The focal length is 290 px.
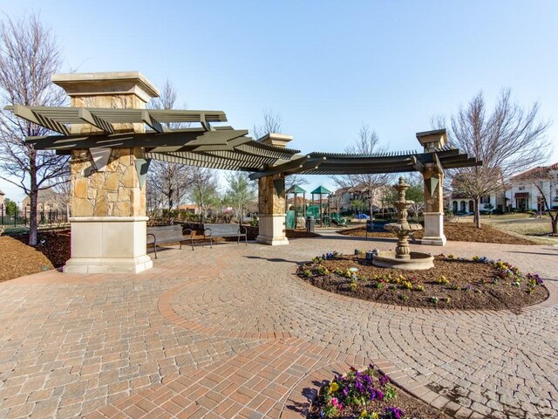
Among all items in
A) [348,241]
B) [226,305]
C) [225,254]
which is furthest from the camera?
[348,241]

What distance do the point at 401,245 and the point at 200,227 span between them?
9.99 meters

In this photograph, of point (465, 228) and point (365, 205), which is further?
point (365, 205)

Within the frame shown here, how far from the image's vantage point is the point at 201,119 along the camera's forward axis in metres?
5.65

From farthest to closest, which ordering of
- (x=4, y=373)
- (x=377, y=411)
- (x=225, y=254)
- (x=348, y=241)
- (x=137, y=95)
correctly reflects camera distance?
(x=348, y=241)
(x=225, y=254)
(x=137, y=95)
(x=4, y=373)
(x=377, y=411)

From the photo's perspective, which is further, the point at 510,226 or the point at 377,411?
the point at 510,226

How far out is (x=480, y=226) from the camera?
15516 mm

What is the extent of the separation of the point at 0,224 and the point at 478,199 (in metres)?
31.1

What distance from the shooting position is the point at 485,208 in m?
49.1

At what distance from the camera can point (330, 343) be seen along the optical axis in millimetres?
3375

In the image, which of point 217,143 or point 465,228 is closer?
point 217,143

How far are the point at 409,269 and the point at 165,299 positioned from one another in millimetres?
5260

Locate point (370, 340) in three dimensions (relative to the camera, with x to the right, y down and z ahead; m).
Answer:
(1.10, 1.57, 3.46)

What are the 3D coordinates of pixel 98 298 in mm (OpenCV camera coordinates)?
(-3059, 1503, 4887)

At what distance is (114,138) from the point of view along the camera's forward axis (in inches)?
260

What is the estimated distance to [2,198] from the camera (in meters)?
40.4

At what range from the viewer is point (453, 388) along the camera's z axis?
100 inches

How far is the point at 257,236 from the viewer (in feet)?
44.6

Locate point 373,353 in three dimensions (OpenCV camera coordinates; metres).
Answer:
(1.03, 1.57, 3.13)

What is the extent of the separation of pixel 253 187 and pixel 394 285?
21.9 meters

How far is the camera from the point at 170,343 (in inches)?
130

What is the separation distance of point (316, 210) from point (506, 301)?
2738 centimetres

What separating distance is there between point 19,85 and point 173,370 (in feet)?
33.8
